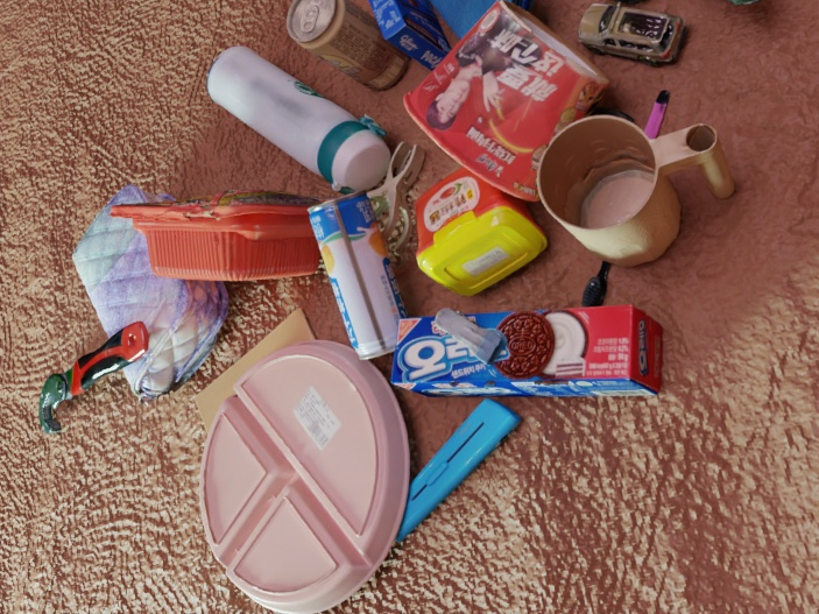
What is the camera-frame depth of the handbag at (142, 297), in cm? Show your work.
Edges: (108, 201), (194, 373)
Actual size across the view: about 19.1 cm
Apparent size = sqrt((194 - 108)^2 + (373 - 201)^2) = 192 px
Focal length: about 1070 px
Depth = focal length * actual size / apparent size = 1070 * 19.1 / 192 = 106.4 cm
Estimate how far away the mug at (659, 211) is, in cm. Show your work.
Edges: (538, 190), (734, 190)
Actual size across the view: about 14.0 cm
Apparent size = 734 - 538 = 196 px
Depth = focal length * actual size / apparent size = 1070 * 14.0 / 196 = 76.4 cm
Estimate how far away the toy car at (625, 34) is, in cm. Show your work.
Edges: (580, 21), (682, 44)
Actual size across the view: about 8.4 cm
Apparent size = sqrt((682 - 580)^2 + (44 - 21)^2) = 105 px
Depth = focal length * actual size / apparent size = 1070 * 8.4 / 105 = 85.6 cm
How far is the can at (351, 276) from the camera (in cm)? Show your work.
Edges: (336, 198), (385, 354)
Actual size across the view: about 13.7 cm
Apparent size = sqrt((385 - 336)^2 + (354 - 198)^2) = 164 px
Depth = focal length * actual size / apparent size = 1070 * 13.7 / 164 = 89.4 cm
